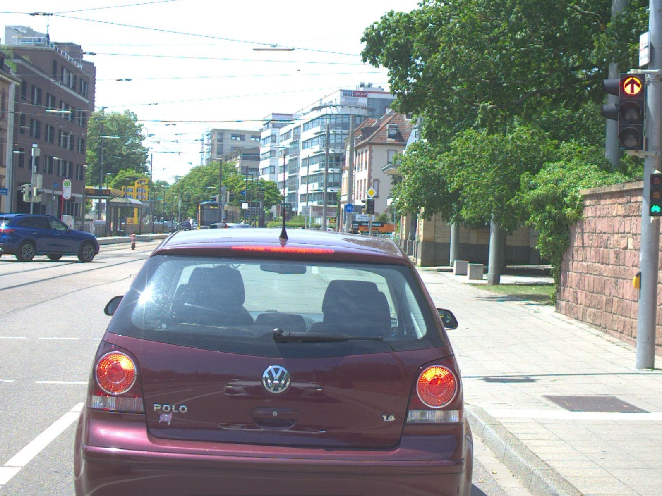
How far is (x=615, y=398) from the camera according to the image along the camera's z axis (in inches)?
495

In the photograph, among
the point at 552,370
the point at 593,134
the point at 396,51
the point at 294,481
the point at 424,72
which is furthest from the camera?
the point at 593,134

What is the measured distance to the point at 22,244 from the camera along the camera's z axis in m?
48.1

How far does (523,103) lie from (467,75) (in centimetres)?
316

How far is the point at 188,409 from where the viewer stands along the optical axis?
538 cm

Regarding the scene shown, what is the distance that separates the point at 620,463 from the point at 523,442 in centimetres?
97

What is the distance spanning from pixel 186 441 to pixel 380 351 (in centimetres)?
83

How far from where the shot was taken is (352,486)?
17.4 ft

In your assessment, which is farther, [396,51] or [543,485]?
[396,51]

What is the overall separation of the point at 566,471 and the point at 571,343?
10316 millimetres

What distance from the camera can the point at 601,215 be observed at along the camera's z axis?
839 inches

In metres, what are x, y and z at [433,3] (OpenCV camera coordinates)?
(1.97, -4.67, 27.27)

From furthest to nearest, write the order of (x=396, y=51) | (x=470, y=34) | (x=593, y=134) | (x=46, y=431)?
1. (x=593, y=134)
2. (x=396, y=51)
3. (x=470, y=34)
4. (x=46, y=431)

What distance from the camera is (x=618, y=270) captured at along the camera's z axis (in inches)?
791

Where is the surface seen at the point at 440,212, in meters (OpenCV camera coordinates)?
(4.15, -1.35, 53.71)

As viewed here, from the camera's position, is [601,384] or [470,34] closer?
[601,384]

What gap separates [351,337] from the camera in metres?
5.81

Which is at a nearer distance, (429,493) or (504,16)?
(429,493)

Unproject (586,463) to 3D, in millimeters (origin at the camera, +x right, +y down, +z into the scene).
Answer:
(1583, 1328, 8798)

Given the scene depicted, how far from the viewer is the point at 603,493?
773cm

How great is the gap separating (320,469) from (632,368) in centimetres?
1098

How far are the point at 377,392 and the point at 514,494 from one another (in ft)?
10.3

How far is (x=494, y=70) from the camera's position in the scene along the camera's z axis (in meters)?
26.3
